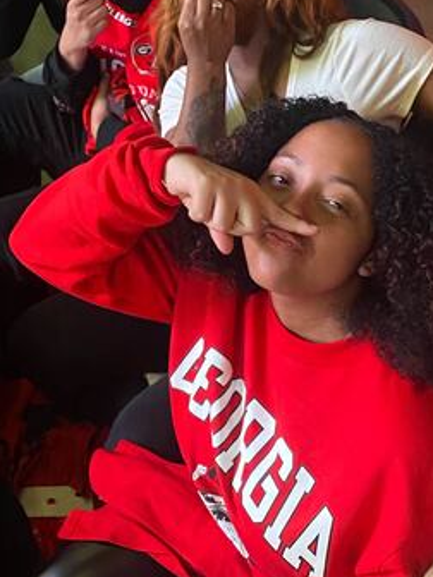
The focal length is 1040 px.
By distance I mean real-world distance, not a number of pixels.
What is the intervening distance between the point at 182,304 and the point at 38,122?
1.03 metres

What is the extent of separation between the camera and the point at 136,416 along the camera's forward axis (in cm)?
156

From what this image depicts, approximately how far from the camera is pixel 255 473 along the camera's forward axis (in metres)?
1.29

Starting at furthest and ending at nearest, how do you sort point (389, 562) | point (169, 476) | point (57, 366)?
1. point (57, 366)
2. point (169, 476)
3. point (389, 562)

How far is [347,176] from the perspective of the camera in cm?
121

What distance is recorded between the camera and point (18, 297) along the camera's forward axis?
195 cm

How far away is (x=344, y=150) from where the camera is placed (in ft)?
3.99

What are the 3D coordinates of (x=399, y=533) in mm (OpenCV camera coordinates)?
(195, 260, 1171)

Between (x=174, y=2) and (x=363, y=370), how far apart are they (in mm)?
808

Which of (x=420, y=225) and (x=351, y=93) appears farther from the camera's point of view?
(x=351, y=93)

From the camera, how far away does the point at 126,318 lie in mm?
1784

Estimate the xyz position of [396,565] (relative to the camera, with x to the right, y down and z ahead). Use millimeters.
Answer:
(192, 295, 1178)

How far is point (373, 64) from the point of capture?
159 cm

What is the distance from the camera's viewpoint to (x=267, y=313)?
1.33 m

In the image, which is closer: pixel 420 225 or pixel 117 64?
pixel 420 225

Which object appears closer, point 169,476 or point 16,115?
point 169,476

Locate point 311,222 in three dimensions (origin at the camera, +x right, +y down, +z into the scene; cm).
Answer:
(11, -8, 120)

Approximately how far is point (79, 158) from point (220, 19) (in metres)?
0.78

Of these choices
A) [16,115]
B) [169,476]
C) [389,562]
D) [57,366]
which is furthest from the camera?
[16,115]

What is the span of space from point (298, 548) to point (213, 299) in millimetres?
321

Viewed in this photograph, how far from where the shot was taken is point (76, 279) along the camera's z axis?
146 cm

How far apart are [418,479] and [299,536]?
166 millimetres

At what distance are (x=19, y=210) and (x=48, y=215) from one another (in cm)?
49
